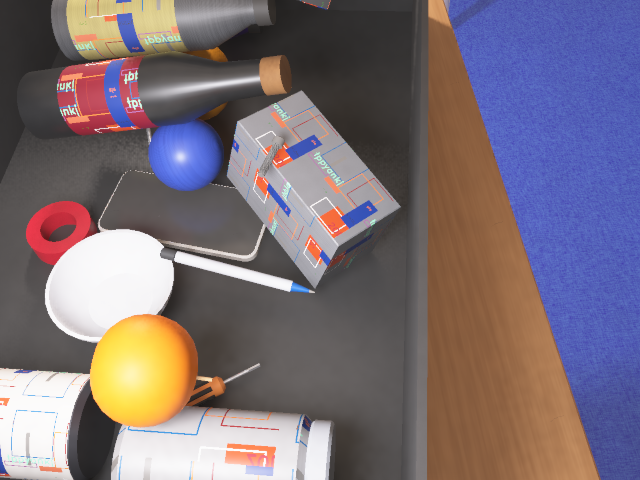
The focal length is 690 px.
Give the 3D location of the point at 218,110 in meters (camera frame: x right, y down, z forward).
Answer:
(-0.099, -0.126, 0.669)

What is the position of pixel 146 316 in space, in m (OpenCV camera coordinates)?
(-0.109, 0.048, 0.434)

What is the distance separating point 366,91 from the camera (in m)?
0.708

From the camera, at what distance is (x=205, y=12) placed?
0.583m

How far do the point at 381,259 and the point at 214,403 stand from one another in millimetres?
185

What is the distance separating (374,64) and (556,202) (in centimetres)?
87.8

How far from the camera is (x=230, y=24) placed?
0.594m

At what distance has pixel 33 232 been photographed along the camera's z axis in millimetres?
605

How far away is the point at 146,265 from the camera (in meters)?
0.589

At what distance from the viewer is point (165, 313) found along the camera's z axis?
575mm

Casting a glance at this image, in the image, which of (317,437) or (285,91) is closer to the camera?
(317,437)

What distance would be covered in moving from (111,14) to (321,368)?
351 millimetres

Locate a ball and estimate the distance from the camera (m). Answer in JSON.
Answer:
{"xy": [186, 155], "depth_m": 0.586}

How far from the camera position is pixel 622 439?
1191 millimetres

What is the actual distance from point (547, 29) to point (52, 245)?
154.5 cm

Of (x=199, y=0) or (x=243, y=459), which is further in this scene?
(x=199, y=0)

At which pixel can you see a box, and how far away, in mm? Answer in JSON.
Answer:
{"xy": [310, 188], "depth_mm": 518}

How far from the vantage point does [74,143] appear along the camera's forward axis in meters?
0.687

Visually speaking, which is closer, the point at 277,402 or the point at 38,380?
the point at 38,380
